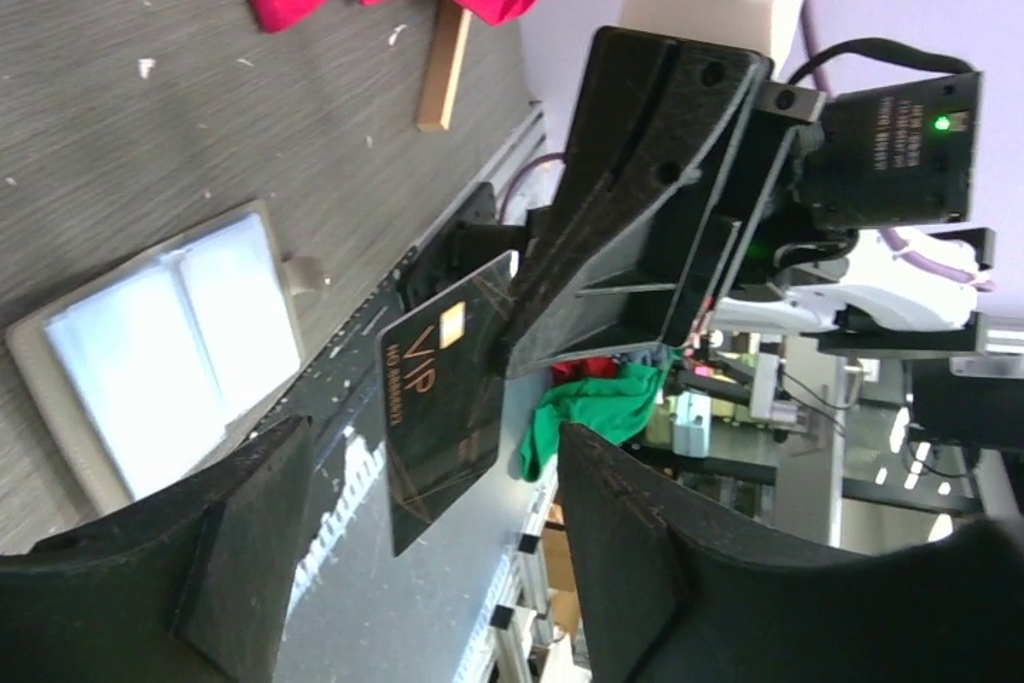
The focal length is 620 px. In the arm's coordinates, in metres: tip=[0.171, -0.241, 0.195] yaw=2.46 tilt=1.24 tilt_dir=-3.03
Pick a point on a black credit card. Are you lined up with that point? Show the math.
Black credit card: at (444, 399)
Going straight down, the gripper lands at: (396, 414)
Gap right in the picture: about 0.019 m
Gap up in the picture: about 0.000 m
Picture right, in the arm's axes = (cos(yaw), sin(yaw)) = (cos(2.46), sin(2.46)) = (-0.777, 0.630)
Picture up, in the arm's axes = (-sin(yaw), cos(yaw)) = (-0.630, -0.777)
Move = gap right * picture right + gap up * picture up = 0.019 * (-0.777, 0.630) + 0.000 * (-0.630, -0.777) = (-0.015, 0.012) m
New position = tip + move = (0.171, -0.241) + (-0.015, 0.012) = (0.156, -0.229) m
Length of the move = sqrt((-0.015)^2 + 0.012^2) = 0.019 m
Lined up (within 0.02 m)? 0.019 < 0.02, so yes
